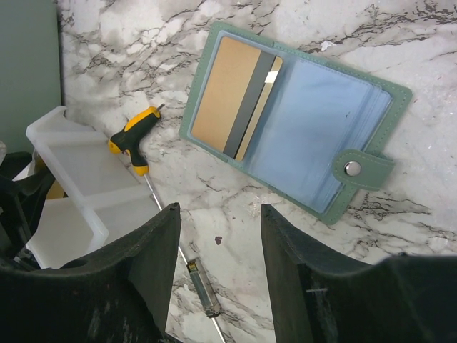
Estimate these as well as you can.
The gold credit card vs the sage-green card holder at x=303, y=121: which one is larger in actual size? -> sage-green card holder
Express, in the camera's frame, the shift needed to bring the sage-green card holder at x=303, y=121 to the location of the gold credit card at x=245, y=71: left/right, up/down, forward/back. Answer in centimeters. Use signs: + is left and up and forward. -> +4.1, +4.2, +1.5
